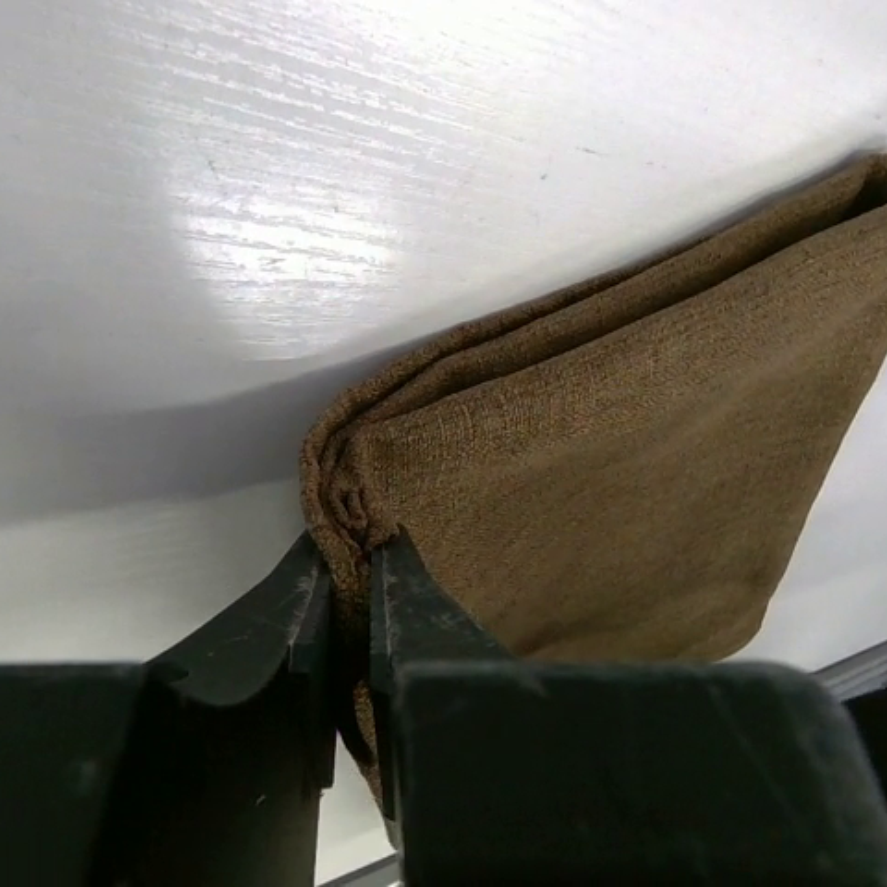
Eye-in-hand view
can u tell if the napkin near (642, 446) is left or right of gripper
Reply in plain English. Aligning the TCP with the napkin near (642, 446) requires a shift to the right.
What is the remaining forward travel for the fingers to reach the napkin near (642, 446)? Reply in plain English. The forward distance from the fingertips along the approach axis to the napkin near (642, 446) is 48 millimeters.
